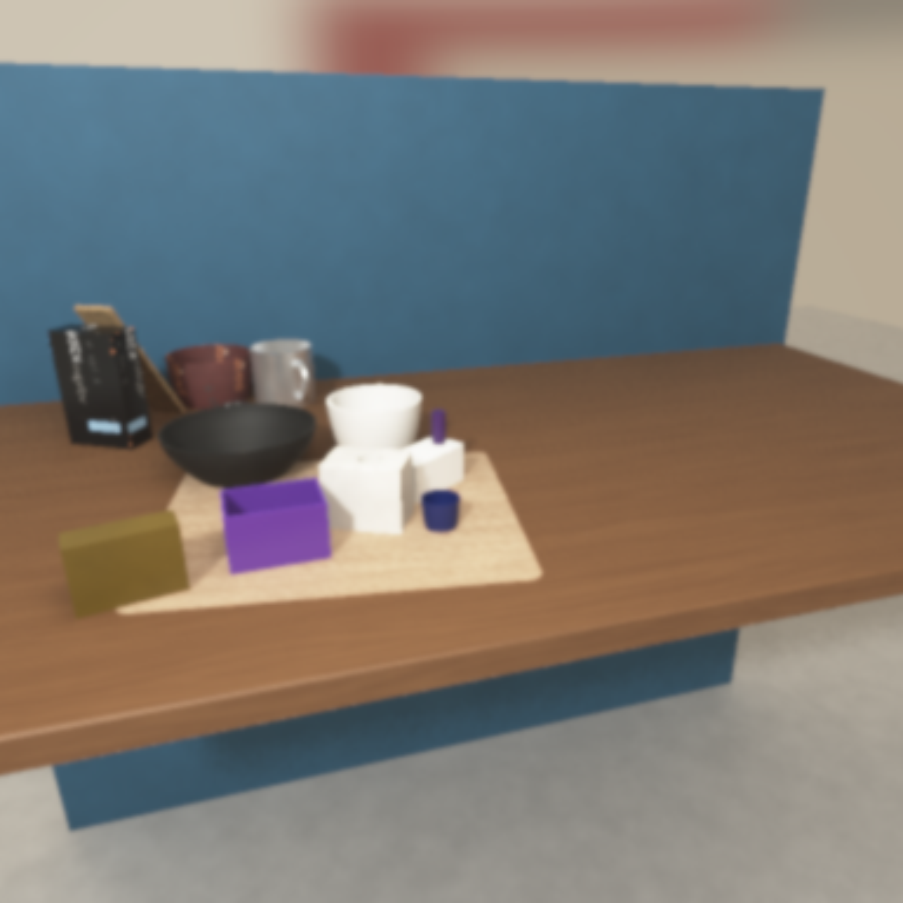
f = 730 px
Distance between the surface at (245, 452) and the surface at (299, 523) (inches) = 6.0
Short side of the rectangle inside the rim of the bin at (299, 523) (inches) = 2.1
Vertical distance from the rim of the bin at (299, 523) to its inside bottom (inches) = 2.0
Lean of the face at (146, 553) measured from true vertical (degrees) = 0
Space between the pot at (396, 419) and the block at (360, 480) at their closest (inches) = 3.1
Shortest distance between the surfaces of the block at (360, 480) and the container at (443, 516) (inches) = 0.6
